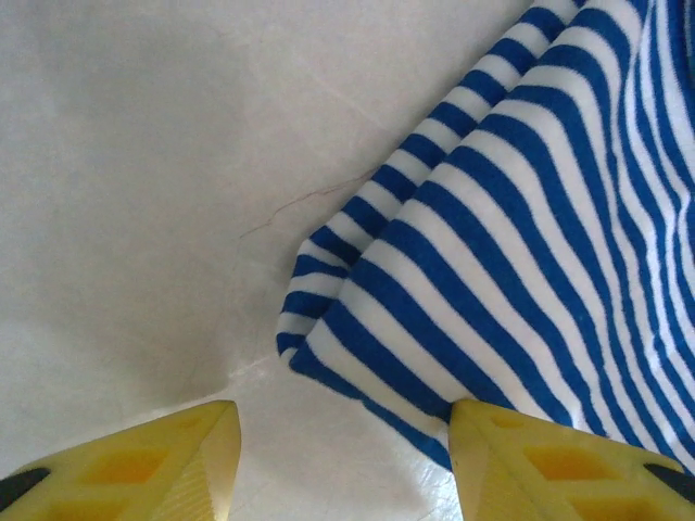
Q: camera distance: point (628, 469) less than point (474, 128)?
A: yes
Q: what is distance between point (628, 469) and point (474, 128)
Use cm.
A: roughly 6.9 cm
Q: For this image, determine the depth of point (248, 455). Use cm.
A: roughly 11.0 cm
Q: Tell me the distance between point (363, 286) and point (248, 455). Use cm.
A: roughly 5.9 cm
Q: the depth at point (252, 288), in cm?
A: roughly 9.6 cm
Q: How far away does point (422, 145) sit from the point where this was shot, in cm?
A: roughly 9.4 cm
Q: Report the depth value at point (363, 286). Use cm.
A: roughly 8.6 cm
